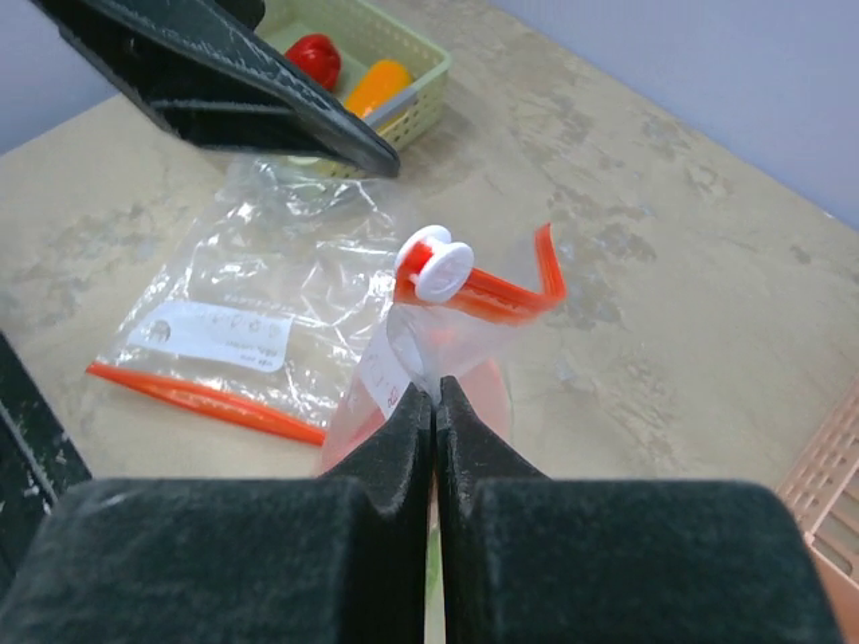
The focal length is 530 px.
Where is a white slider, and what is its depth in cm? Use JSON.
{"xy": [439, 281], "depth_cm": 12.1}
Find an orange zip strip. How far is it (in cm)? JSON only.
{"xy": [212, 403], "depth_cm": 44.7}
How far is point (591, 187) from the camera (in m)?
0.572
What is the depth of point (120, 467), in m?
0.442
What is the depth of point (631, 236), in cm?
54.2
